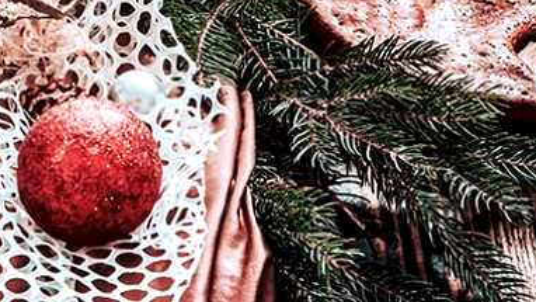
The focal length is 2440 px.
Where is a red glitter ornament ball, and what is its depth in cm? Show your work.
Pixel: (89, 172)
Edge pixels: (79, 246), (98, 99)
Size in pixels = √((98 − 79)² + (246 − 99)²) = 148 px
True size ≈ 7.3 cm
Depth = focal length × true size ÷ size in pixels = 2440 × 7.3 ÷ 148 = 120.4 cm
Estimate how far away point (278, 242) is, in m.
1.221
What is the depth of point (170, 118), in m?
1.263
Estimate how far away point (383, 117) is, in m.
1.271
